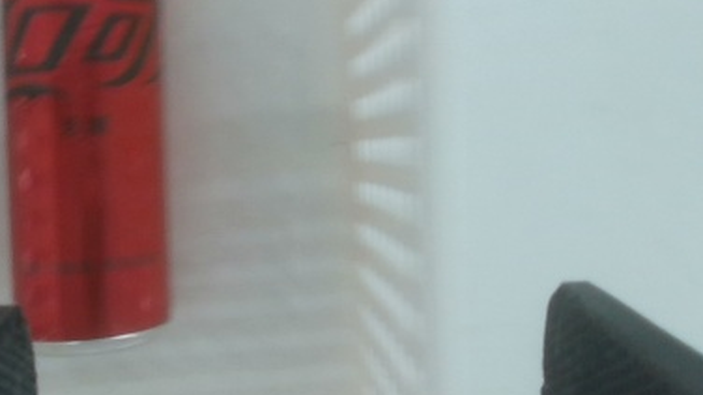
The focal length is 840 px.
Question: How much lateral travel brings the tool tip in line with the red can at (85,126), in cm?
Answer: left by 6.1

Question: How far does the camera sit from the red can at (85,126), in cm? Digits only.
Answer: 26.1

